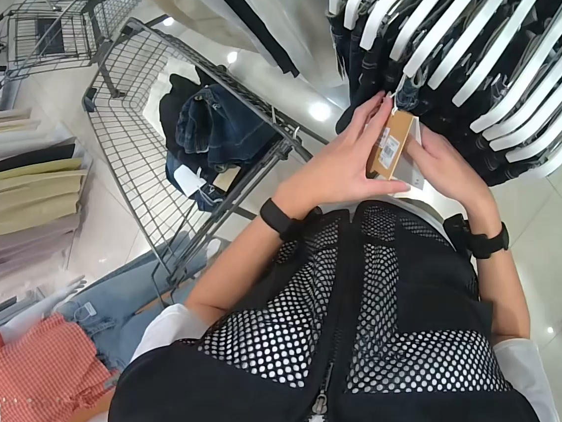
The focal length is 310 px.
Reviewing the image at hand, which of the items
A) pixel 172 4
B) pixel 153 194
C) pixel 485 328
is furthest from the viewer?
pixel 153 194

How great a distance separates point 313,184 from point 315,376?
262 mm

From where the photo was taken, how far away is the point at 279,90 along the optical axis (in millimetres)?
1379

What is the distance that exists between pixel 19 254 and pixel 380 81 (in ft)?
7.067

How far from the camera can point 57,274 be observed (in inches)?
82.04

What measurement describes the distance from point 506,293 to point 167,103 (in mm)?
1131

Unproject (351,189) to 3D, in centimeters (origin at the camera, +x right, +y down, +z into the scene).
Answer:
(9.2, -2.8, 39.0)

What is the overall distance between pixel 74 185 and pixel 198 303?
176.4cm

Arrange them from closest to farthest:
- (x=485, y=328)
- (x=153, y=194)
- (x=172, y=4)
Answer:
1. (x=485, y=328)
2. (x=172, y=4)
3. (x=153, y=194)

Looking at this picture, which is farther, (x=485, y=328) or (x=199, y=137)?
(x=199, y=137)

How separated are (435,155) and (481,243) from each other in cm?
13.3

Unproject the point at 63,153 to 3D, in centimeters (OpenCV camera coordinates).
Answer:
(-139.7, -37.9, 157.1)

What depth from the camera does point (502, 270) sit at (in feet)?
1.053

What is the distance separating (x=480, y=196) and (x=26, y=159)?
2247mm

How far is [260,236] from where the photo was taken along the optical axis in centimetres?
41.9

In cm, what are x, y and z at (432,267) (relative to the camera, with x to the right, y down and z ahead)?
(17.7, 6.5, 32.1)

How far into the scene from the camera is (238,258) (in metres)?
0.416

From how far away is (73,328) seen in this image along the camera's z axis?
0.659 meters

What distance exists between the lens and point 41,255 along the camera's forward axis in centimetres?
169.1

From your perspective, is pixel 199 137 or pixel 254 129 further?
pixel 199 137

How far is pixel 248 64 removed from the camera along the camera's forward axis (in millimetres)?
1506

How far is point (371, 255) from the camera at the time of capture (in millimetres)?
328
